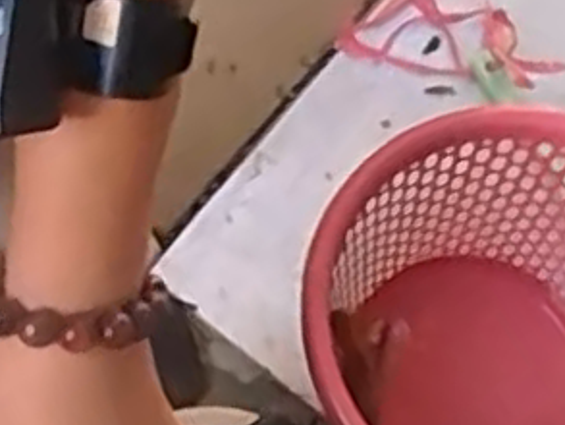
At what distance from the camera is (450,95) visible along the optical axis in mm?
913

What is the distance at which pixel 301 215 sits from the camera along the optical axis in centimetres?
90.3

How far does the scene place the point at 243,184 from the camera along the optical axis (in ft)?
2.956

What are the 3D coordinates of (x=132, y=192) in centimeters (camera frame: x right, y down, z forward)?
(-5.5, -0.7, 42.7)

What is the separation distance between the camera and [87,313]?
0.418 meters

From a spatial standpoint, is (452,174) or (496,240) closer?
(452,174)

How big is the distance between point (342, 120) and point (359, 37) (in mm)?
76

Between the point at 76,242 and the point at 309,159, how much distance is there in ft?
1.643

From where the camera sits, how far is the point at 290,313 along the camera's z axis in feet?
2.899

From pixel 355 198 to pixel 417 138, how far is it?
52 mm

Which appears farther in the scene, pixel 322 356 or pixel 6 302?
pixel 322 356

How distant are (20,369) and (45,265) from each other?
0.132 ft

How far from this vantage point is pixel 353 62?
935mm

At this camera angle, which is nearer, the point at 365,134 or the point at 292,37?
the point at 365,134

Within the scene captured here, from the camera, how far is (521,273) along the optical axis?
0.864 m

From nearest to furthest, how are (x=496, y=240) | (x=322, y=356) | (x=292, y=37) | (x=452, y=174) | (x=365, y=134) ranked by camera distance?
(x=322, y=356)
(x=452, y=174)
(x=496, y=240)
(x=365, y=134)
(x=292, y=37)

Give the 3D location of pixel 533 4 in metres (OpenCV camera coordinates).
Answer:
(0.201, -0.167, 0.941)

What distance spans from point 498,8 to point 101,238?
0.599m

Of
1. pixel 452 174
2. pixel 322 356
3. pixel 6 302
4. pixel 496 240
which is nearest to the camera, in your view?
pixel 6 302

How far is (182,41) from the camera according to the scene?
0.417 meters

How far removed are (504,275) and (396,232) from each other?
125 mm

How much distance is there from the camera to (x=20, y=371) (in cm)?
42.8

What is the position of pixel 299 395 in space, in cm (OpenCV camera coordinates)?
(1.3, 13.3, 85.7)
